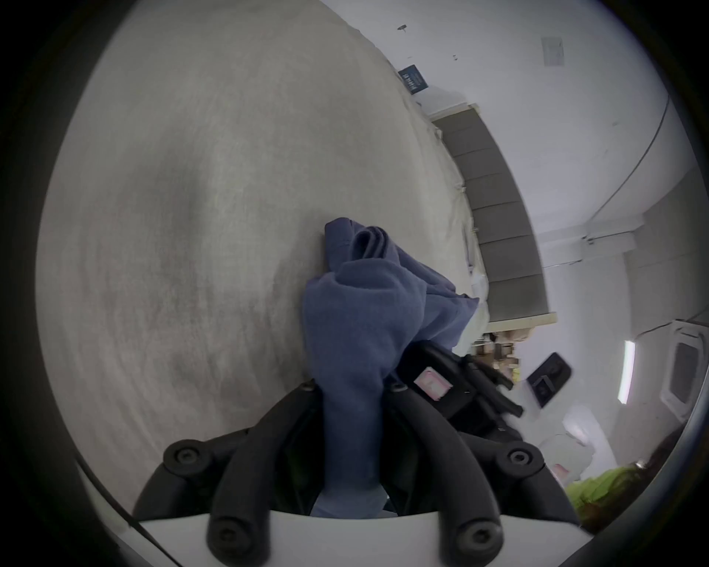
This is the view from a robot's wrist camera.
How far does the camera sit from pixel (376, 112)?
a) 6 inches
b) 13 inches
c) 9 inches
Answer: c
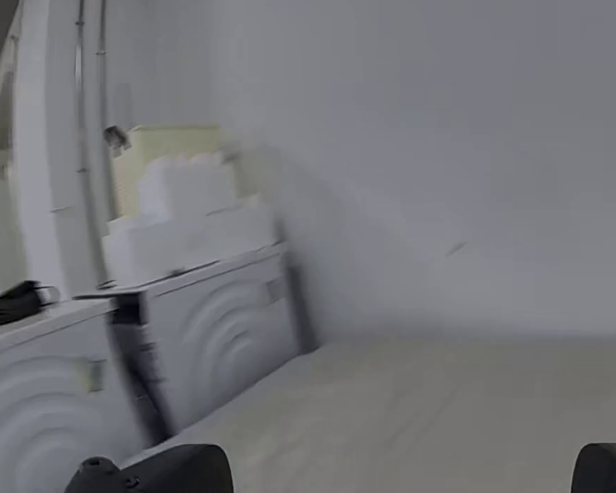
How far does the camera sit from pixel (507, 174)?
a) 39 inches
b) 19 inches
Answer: a
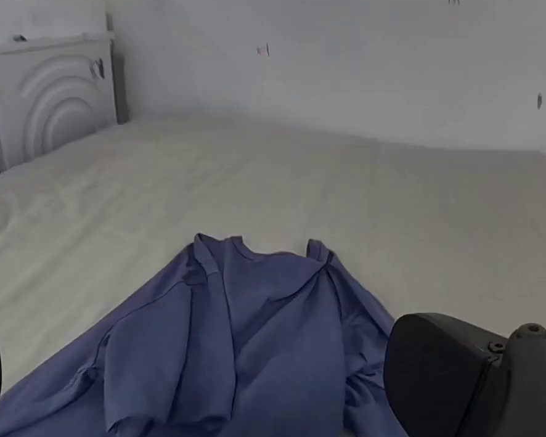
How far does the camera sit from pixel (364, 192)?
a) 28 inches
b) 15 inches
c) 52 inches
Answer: a
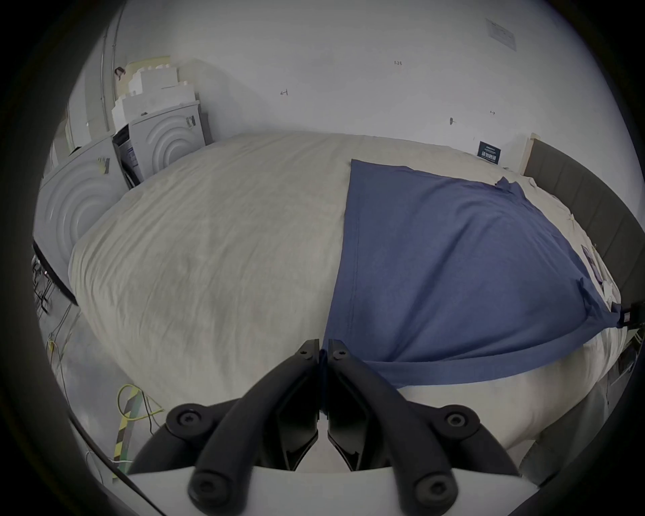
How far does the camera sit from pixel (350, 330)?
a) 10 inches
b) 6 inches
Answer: b
